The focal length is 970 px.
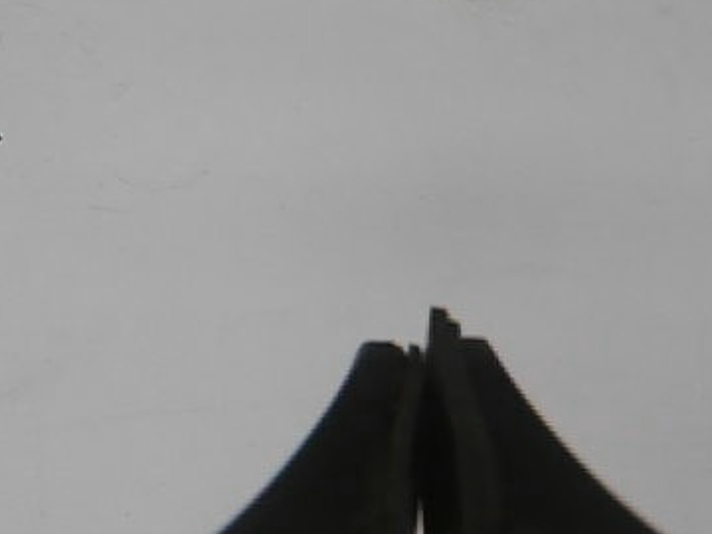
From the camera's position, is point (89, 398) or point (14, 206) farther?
point (14, 206)

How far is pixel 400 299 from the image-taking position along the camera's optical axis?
365 millimetres

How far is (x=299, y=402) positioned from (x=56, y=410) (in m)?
0.081

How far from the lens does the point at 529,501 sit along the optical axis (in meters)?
0.083

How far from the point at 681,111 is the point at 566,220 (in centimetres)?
8.4

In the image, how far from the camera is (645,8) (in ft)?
1.478

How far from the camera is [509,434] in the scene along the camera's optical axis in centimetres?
9.7

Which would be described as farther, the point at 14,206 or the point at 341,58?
the point at 341,58

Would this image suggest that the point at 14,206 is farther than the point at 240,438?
Yes

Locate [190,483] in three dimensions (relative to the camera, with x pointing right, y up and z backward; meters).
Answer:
(-0.053, -0.070, -0.329)

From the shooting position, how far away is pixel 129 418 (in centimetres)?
34.0

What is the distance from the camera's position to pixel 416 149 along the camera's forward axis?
1.323 feet

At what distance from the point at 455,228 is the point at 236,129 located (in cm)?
10.2

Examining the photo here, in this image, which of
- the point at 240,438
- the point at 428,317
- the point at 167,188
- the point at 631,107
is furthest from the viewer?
the point at 631,107

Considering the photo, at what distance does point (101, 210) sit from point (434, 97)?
0.146 meters

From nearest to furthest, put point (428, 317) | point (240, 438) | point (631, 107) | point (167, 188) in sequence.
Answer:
1. point (240, 438)
2. point (428, 317)
3. point (167, 188)
4. point (631, 107)

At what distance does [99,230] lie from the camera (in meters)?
0.380

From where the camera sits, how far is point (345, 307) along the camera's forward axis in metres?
0.363

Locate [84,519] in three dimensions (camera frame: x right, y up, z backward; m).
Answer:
(-0.085, -0.079, -0.322)

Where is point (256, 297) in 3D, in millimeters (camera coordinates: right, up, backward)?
(-37, -11, -365)

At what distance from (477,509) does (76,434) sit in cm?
27.6

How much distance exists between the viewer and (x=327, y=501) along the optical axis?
0.085 metres

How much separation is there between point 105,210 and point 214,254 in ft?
0.156
